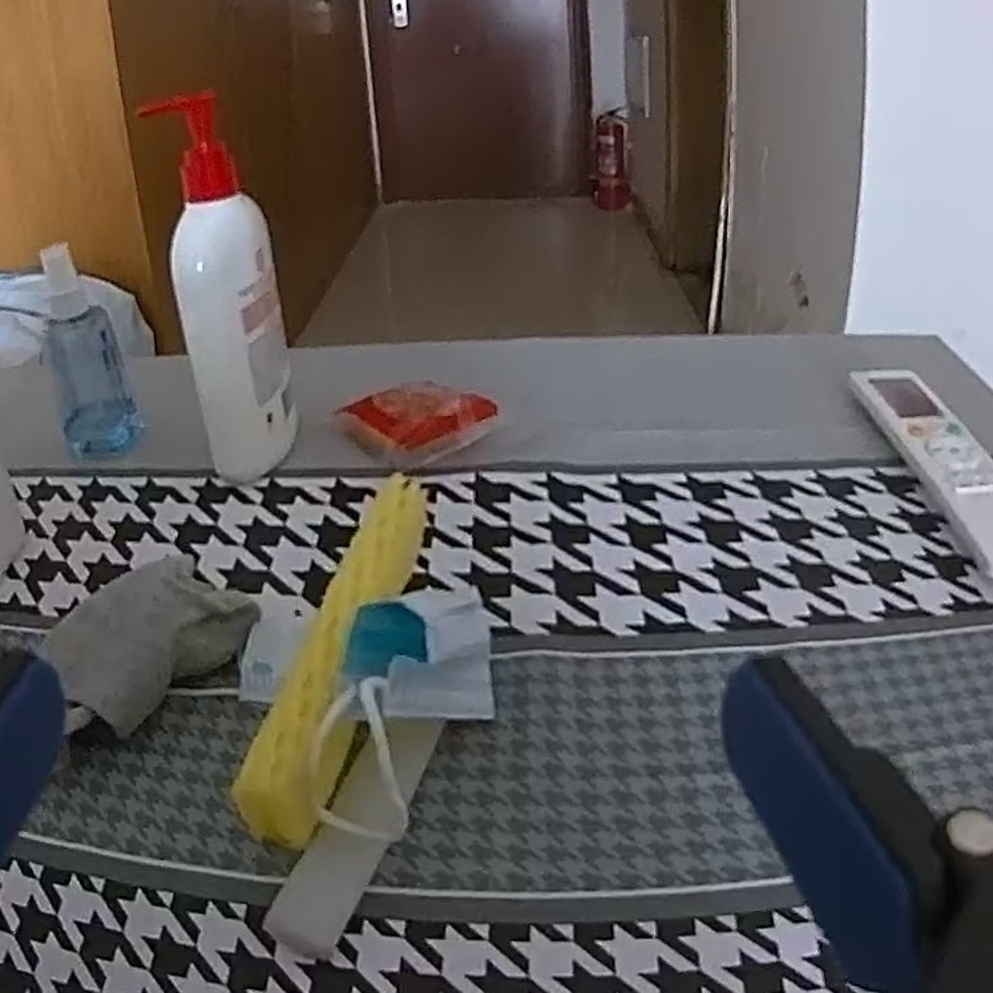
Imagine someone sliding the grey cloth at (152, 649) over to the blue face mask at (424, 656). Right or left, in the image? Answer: Right
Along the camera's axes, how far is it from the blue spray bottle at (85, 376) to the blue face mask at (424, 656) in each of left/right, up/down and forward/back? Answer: 0.187 metres right, 0.092 metres down and 0.237 metres back
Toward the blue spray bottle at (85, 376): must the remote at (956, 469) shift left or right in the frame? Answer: Left
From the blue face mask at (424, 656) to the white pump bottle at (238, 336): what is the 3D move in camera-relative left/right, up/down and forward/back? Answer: 0.084 metres left, 0.107 metres up and 0.182 metres forward
